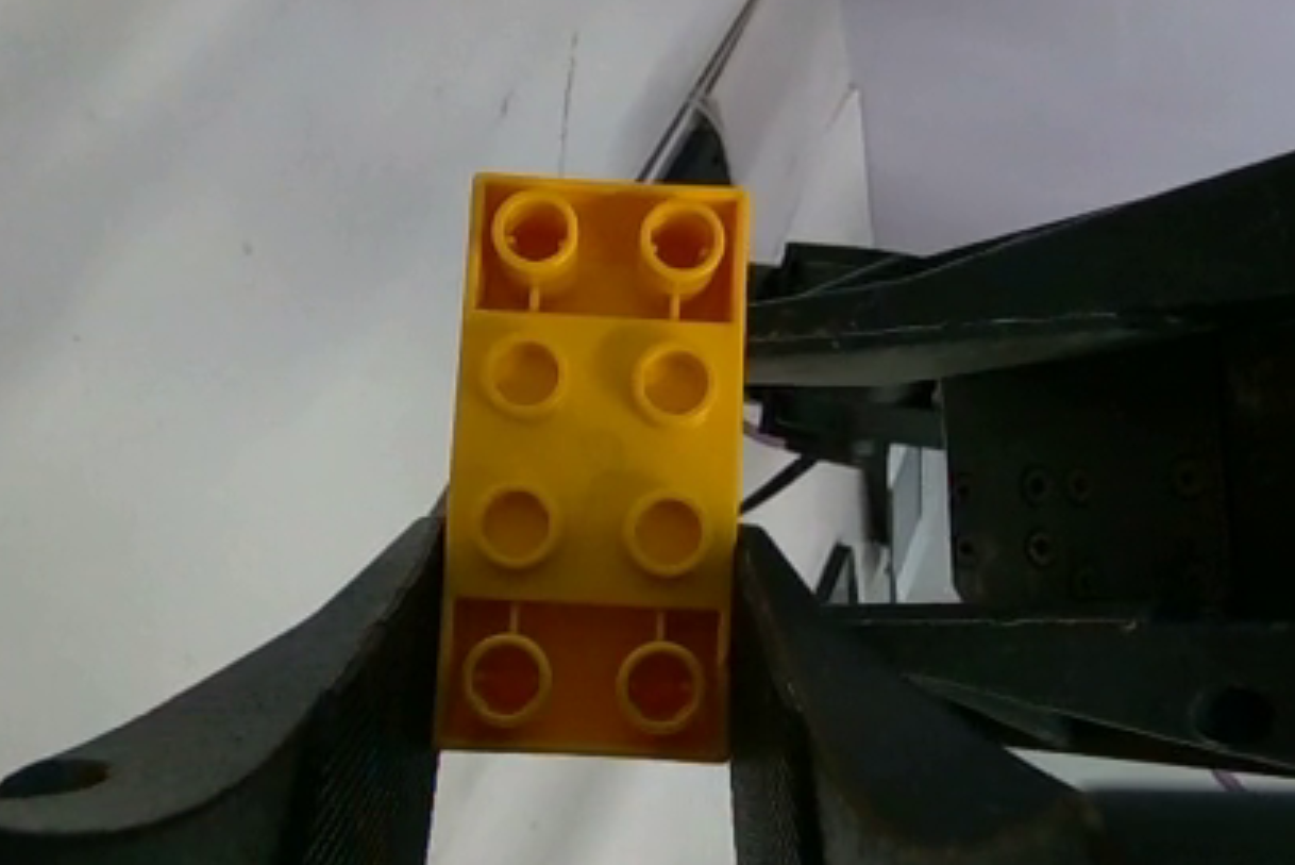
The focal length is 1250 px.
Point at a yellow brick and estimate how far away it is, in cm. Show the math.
Position in the image: (591, 464)
Edge pixels: (579, 753), (612, 183)
Span in pixels = √((612 − 579)² + (753 − 183)²) = 571 px
Real span ≈ 6.0 cm
Depth = focal length × real span / span in pixels = 1250 × 6.0 / 571 = 13.1 cm
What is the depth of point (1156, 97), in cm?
70.6
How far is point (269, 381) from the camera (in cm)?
36.3
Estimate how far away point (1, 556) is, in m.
0.290
